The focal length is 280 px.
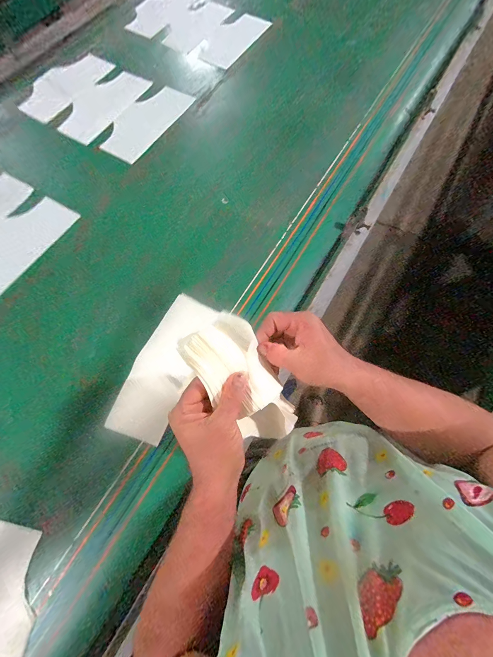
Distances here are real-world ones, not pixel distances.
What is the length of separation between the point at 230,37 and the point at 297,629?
1637 millimetres

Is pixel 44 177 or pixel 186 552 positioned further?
pixel 44 177

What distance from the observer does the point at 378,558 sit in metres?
0.236

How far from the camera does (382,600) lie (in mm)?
203

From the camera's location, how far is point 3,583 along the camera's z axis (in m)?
0.502

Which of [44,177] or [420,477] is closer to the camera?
[420,477]

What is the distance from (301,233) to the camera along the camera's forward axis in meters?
0.758

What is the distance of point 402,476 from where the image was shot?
11.94 inches

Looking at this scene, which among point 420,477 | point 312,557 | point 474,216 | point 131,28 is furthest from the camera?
point 131,28

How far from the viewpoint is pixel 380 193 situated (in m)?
0.798

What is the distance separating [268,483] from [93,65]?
1.356m

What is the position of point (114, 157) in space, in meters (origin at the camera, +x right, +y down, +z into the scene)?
(-0.396, -0.516, 0.831)

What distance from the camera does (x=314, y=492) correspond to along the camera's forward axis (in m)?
0.321

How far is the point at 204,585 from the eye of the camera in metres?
0.287

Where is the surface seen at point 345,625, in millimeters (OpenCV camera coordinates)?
(70, 209, 194)

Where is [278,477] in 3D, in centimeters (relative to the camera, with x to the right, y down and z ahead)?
(4.3, 20.2, 37.4)

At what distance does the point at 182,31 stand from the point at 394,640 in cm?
169.9

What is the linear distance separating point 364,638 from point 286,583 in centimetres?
7.1

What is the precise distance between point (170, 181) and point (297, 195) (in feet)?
1.310

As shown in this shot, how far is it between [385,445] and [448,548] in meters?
0.150

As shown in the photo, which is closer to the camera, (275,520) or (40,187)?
(275,520)

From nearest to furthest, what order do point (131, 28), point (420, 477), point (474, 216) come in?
point (420, 477), point (474, 216), point (131, 28)

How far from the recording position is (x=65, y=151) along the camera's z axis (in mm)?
839
